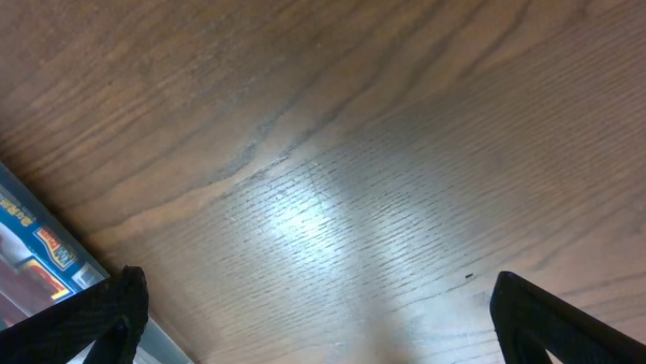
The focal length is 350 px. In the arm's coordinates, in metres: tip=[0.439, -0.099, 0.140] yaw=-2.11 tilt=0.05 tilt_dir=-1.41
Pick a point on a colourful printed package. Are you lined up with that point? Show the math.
Colourful printed package: at (37, 266)
Going straight down, the gripper lands at: (312, 134)
Gap right in the picture ≈ -0.195 m
Gap up in the picture ≈ -0.090 m
Picture right, in the arm's axes = (cos(yaw), sin(yaw)) = (cos(-2.11), sin(-2.11)) = (-0.513, -0.858)
Picture up, in the arm's axes = (-sin(yaw), cos(yaw)) = (0.858, -0.513)
Move = gap right * picture right + gap up * picture up = -0.195 * (-0.513, -0.858) + (-0.090) * (0.858, -0.513) = (0.023, 0.213) m
Goal = tip + move = (0.439, -0.099) + (0.023, 0.213) = (0.462, 0.114) m
Distance to move = sqrt(0.023^2 + 0.213^2) = 0.214 m
Lined up (within 0.02 m)? 0.214 >= 0.02, so no
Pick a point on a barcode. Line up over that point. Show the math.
Barcode: at (87, 277)
Going straight down, the gripper lands at: (312, 134)
Gap right in the picture ≈ -0.170 m
Gap up in the picture ≈ -0.107 m
Picture right, in the arm's axes = (cos(yaw), sin(yaw)) = (cos(-2.11), sin(-2.11)) = (-0.513, -0.858)
Picture up, in the arm's axes = (-sin(yaw), cos(yaw)) = (0.858, -0.513)
Move = gap right * picture right + gap up * picture up = -0.170 * (-0.513, -0.858) + (-0.107) * (0.858, -0.513) = (-0.005, 0.201) m
Goal = tip + move = (0.439, -0.099) + (-0.005, 0.201) = (0.434, 0.102) m
Distance to move = sqrt((-0.005)^2 + 0.201^2) = 0.201 m
Lined up before the move (within 0.02 m)? 0.201 >= 0.02, so no
